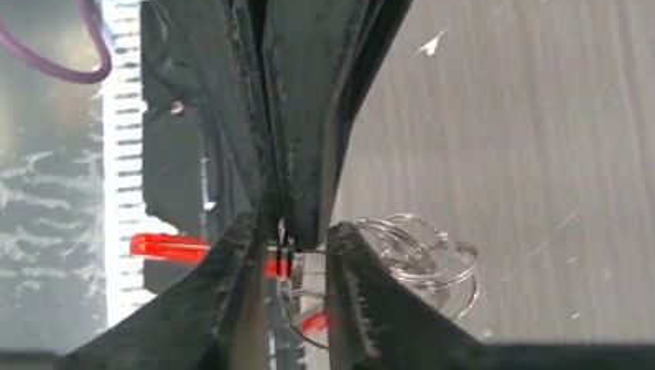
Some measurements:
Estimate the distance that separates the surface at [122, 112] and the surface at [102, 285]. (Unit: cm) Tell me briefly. I'd say 11.8 cm.
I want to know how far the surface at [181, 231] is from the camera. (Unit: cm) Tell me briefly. It's about 47.5 cm away.
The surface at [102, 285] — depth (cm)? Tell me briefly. It's about 47.4 cm away.
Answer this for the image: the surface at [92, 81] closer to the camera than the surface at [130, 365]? no
